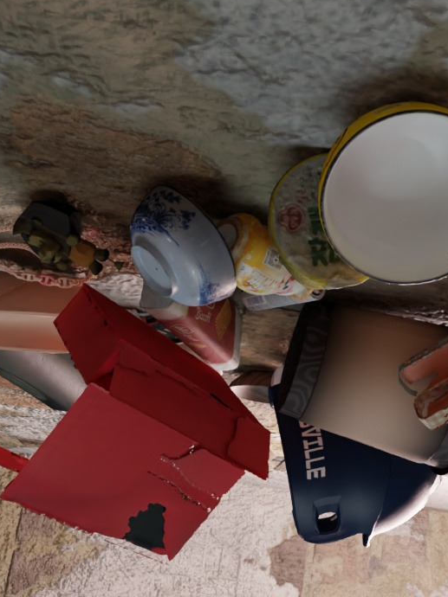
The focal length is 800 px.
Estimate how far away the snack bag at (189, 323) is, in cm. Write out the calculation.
Opposite edges: (145, 281), (239, 362)
Real span ≈ 13.2 cm
Apparent span = √((239 − 145)² + (362 − 281)²) = 124 px
Distance from the camera = focal length × real span ÷ apparent span = 800 × 13.2 ÷ 124 = 85.2 cm
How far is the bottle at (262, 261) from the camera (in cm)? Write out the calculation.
Opposite edges: (229, 215), (299, 299)
Real span ≈ 9.8 cm
Apparent span = √((299 − 229)² + (299 − 215)²) = 109 px
Distance from the camera = focal length × real span ÷ apparent span = 800 × 9.8 ÷ 109 = 71.9 cm
